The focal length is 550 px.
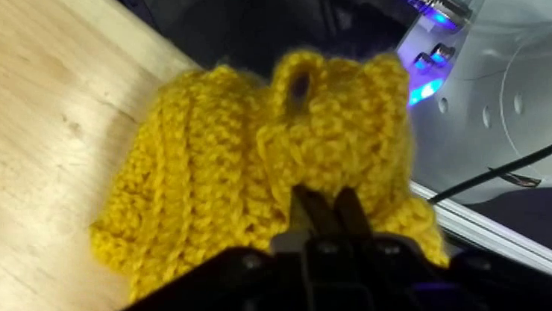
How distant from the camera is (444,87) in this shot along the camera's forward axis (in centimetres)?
43.3

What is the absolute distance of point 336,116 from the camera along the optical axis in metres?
0.174

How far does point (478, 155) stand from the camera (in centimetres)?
41.8

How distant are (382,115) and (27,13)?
8.25 inches

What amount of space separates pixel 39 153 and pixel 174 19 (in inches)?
9.66

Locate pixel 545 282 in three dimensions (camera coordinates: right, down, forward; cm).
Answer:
(5.6, 2.6, 11.9)

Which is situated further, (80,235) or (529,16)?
(529,16)

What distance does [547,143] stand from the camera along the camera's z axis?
0.350m

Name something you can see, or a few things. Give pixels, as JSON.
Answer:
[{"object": "ribbed yellow cloth", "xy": [207, 176]}]

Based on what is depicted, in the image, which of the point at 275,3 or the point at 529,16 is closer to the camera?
the point at 529,16

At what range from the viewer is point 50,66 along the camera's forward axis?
28.7cm

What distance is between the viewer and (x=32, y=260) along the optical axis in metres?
0.280

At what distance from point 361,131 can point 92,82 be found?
17.6 cm

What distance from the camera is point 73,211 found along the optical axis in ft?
0.938

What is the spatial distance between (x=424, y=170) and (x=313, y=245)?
382 millimetres

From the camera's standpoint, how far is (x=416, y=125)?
0.471m

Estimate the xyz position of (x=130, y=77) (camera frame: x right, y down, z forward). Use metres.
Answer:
(-0.080, -0.043, 0.296)

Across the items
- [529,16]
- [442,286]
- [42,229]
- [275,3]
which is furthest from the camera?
[275,3]
